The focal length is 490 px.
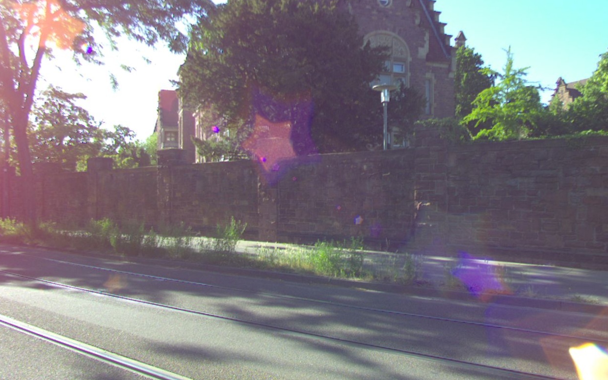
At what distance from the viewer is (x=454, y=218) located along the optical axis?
1015 cm

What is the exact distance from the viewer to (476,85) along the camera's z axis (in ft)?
204

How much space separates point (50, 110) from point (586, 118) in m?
66.6

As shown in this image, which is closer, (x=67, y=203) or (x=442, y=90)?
(x=67, y=203)

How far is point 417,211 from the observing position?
415 inches

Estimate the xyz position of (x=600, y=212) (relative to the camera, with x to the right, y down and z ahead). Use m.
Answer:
(5.18, 0.38, 8.47)

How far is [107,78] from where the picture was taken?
1988cm

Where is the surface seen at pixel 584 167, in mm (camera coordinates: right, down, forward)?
(5007, -385, 8660)

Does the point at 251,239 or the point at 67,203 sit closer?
the point at 251,239

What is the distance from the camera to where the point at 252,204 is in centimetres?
1394

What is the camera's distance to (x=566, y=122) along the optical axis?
7503 cm

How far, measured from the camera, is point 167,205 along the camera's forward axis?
1627 cm

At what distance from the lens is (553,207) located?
8.96 metres

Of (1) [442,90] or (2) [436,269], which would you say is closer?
(2) [436,269]

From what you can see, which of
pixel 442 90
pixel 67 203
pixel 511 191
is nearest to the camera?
pixel 511 191

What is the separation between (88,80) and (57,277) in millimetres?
13097

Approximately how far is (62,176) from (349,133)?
1247 cm

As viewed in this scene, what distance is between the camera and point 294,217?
12.9m

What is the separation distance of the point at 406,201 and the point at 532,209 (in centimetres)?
263

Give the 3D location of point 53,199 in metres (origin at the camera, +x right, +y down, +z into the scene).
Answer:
(-11.01, 0.39, 21.67)

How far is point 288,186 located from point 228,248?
3.59 metres

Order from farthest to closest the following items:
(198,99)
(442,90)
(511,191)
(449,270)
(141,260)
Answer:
(442,90) > (198,99) > (141,260) > (511,191) > (449,270)

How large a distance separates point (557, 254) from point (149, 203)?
510 inches
